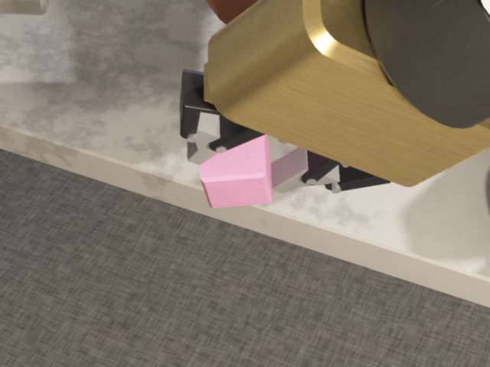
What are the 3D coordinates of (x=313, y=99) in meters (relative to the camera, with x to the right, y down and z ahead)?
(0.025, -0.031, 0.429)

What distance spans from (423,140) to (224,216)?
1.409 ft

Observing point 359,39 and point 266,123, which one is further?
point 266,123

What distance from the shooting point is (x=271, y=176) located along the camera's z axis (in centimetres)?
52.7

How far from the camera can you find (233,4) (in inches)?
33.03

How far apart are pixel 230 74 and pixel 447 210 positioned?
0.447 metres

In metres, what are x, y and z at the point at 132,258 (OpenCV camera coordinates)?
(-0.198, 0.132, 2.039)

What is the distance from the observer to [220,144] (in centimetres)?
47.9

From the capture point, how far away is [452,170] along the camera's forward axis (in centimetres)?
87.7

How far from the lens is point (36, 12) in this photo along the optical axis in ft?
2.792

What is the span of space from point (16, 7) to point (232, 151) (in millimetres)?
395

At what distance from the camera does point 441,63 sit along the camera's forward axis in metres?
0.398

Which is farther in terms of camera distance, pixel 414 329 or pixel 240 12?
pixel 414 329

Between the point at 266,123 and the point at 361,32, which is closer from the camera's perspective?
the point at 361,32

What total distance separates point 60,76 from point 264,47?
22.46 inches

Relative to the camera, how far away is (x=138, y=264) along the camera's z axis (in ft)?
6.656

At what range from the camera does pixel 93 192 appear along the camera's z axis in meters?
2.158
